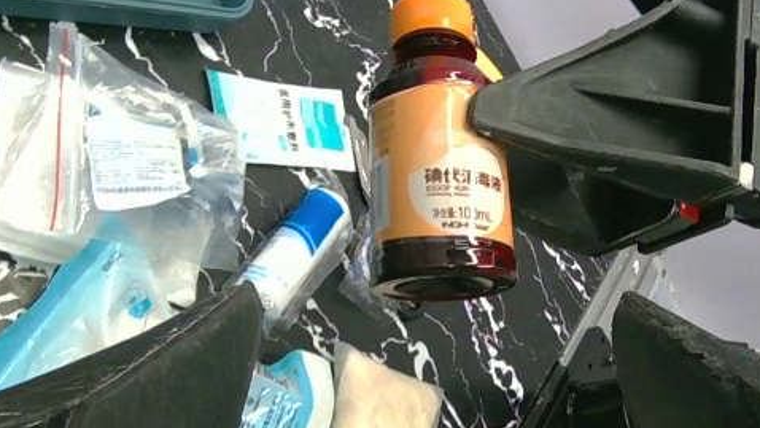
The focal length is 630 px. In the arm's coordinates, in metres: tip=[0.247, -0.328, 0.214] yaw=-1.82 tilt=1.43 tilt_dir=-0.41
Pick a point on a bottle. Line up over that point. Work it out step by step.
Bottle: at (439, 180)
Where the gripper would land: (106, 417)
Gap right in the picture ≈ 0.007 m
Gap up in the picture ≈ 0.041 m
Picture right, in the arm's axes = (cos(yaw), sin(yaw)) = (cos(-1.82), sin(-1.82)) = (-0.247, -0.969)
Picture up, in the arm's axes = (-sin(yaw), cos(yaw)) = (0.969, -0.247)
Move = gap right * picture right + gap up * picture up = 0.007 * (-0.247, -0.969) + 0.041 * (0.969, -0.247) = (0.038, -0.017) m
New position = tip + move = (0.247, -0.328) + (0.038, -0.017) = (0.285, -0.345) m
Distance to move = sqrt(0.038^2 + (-0.017)^2) = 0.042 m
Lined up already (within 0.02 m)? 0.042 >= 0.02, so no
